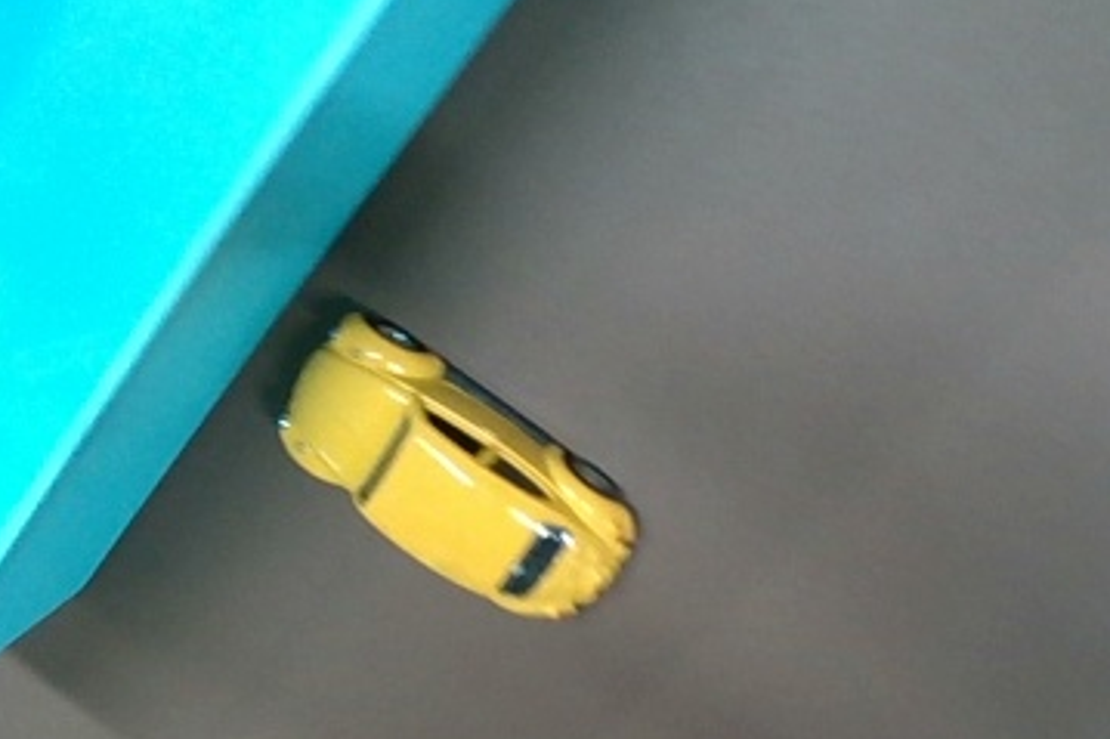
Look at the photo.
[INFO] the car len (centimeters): 10.9
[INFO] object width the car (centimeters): 4.9
